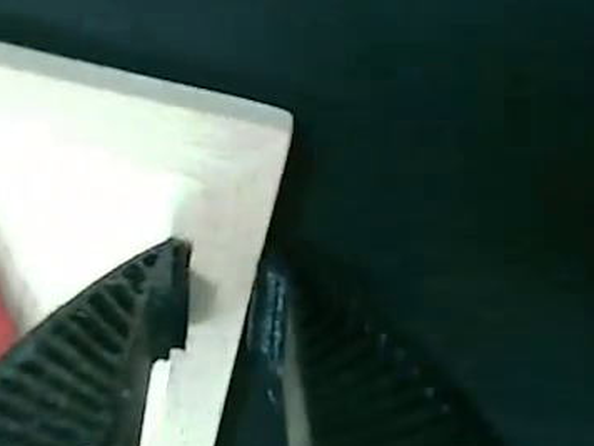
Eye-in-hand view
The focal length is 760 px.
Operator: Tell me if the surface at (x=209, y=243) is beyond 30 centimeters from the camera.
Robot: No.
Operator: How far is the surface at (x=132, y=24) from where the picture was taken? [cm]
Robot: Roughly 11.3 centimeters.
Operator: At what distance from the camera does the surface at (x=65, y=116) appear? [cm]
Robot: Its depth is about 11.8 centimeters.
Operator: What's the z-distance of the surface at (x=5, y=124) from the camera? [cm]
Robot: Approximately 12.2 centimeters.
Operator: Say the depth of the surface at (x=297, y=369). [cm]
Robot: Depth: 10.2 centimeters.
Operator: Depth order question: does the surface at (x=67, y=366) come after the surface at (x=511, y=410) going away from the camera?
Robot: No.
